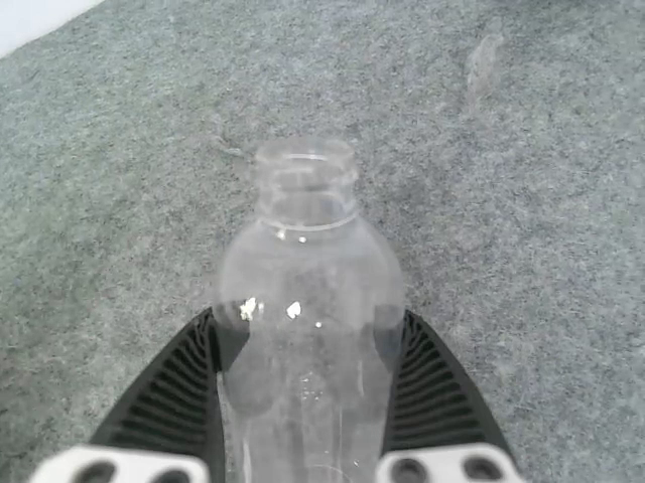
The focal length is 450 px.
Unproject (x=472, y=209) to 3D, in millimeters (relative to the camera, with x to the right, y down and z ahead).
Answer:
(80, -19, 259)

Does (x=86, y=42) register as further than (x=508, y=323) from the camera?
Yes

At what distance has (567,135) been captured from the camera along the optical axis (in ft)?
0.902

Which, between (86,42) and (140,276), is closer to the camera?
(140,276)

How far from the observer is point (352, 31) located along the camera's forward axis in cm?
34.4

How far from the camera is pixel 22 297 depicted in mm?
268

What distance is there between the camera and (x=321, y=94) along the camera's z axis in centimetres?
31.6

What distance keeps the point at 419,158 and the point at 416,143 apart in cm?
1.2

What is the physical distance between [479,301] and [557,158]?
0.342 ft

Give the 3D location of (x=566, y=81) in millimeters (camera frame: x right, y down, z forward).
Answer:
(152, -105, 295)

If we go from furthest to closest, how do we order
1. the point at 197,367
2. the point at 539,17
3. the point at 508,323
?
1. the point at 539,17
2. the point at 508,323
3. the point at 197,367

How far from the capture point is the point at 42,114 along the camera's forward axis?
0.344 m

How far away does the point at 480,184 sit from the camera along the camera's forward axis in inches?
10.48

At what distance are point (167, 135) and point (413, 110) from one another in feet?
0.552

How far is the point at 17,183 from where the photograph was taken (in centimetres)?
31.2

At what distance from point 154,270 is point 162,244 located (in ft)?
0.056

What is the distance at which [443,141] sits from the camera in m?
0.284

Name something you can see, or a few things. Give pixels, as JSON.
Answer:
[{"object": "uncapped clear bottle", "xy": [304, 242]}]
